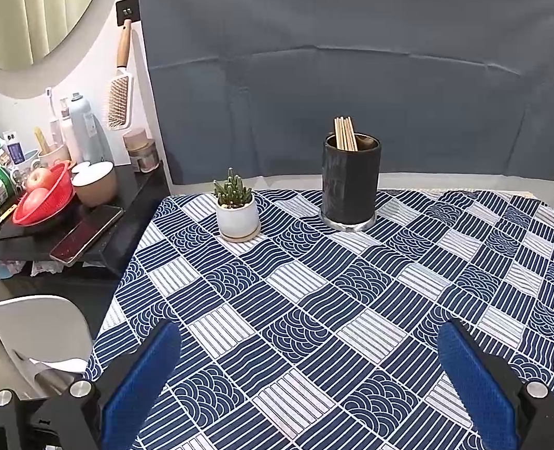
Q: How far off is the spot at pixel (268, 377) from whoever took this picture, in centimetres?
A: About 37.0 centimetres.
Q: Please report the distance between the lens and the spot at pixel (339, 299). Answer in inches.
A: Somewhere near 18.4 inches.
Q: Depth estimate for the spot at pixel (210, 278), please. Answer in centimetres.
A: The depth is 52.1 centimetres.
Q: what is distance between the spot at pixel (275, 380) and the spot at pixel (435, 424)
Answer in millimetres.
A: About 207 millimetres apart.
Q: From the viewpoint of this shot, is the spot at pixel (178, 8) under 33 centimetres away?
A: no
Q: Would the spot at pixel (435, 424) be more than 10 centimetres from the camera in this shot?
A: yes
